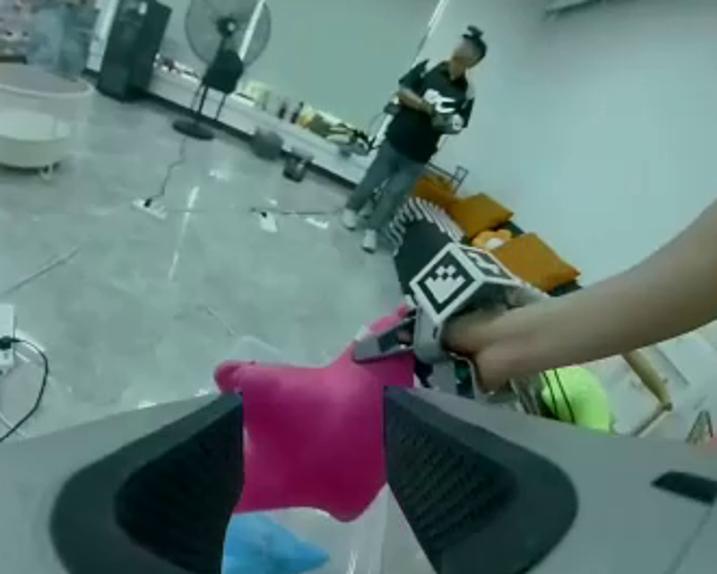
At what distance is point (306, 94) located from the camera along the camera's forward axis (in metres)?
3.044

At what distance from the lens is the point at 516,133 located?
272.4 cm

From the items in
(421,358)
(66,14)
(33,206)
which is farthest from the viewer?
(66,14)

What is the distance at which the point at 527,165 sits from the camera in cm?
247.6

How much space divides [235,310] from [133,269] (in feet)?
1.412

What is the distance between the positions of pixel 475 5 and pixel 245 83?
2553 millimetres

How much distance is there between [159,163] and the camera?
180.8 centimetres

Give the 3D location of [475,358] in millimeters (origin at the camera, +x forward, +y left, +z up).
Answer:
(323, -115, -71)

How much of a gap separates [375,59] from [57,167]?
3.030 m

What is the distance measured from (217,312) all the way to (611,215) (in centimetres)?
207.7

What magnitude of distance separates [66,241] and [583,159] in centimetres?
290.5

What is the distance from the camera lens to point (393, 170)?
237.3 cm

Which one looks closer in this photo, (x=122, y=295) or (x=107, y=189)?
(x=122, y=295)

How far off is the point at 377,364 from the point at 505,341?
0.480ft

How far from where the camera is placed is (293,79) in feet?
9.698

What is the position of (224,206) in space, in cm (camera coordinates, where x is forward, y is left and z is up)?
(180.3, 79.9, 46.9)

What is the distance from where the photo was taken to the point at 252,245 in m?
1.633

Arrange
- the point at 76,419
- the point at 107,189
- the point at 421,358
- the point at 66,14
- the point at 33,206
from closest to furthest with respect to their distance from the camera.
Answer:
the point at 421,358 → the point at 76,419 → the point at 33,206 → the point at 107,189 → the point at 66,14

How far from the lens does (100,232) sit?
1.101m

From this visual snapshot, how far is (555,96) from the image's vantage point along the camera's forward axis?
2.325 meters

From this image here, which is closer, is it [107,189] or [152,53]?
[107,189]

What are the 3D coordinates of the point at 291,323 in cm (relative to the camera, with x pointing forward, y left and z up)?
(134.2, 27.3, -15.6)
